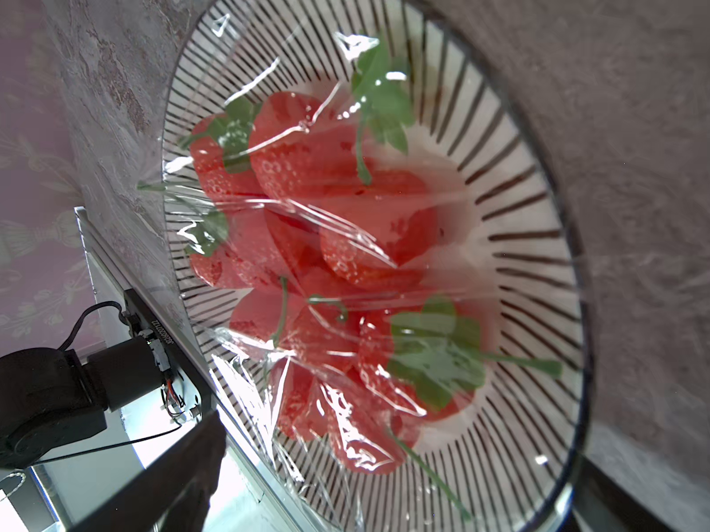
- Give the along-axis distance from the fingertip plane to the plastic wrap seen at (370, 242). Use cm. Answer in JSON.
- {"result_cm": 2.2}
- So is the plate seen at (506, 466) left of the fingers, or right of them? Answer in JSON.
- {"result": "right"}
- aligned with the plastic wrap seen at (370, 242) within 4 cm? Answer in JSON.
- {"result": false}
